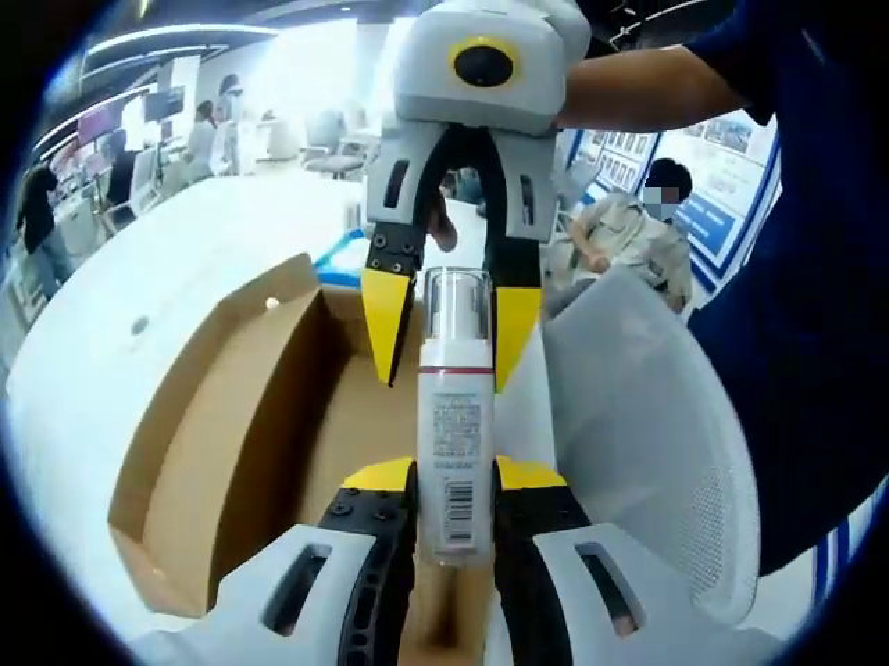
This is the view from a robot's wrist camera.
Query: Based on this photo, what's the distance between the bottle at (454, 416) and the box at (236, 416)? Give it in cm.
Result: 16.0
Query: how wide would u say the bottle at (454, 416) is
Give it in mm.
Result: 26
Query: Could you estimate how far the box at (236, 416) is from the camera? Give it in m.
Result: 0.151
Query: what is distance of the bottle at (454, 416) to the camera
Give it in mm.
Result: 98
